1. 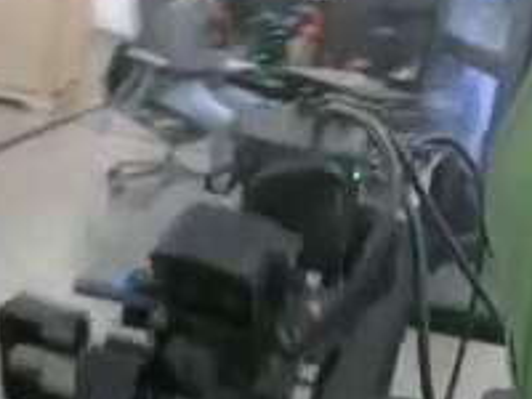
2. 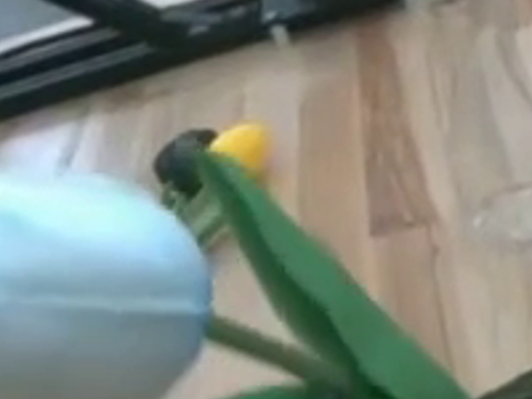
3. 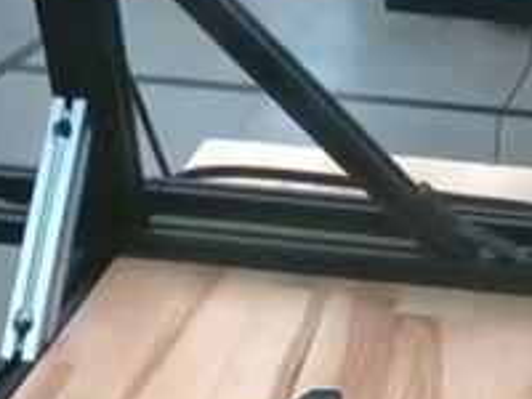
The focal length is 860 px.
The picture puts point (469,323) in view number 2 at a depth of 40 cm.
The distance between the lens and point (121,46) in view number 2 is 79 cm.
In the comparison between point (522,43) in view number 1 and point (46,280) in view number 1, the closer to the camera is point (522,43) in view number 1.
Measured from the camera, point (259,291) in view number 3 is 55 cm away.
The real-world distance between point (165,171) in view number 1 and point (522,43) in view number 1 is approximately 414 cm.
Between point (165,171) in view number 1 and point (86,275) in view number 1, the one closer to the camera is point (86,275) in view number 1.
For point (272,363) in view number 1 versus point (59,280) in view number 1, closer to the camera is point (272,363) in view number 1.
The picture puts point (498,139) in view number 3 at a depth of 264 cm.
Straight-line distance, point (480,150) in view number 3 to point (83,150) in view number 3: 215 cm.
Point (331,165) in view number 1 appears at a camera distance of 42 cm.
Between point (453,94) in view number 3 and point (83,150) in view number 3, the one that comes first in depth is point (83,150) in view number 3.
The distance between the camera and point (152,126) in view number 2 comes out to 68 cm.
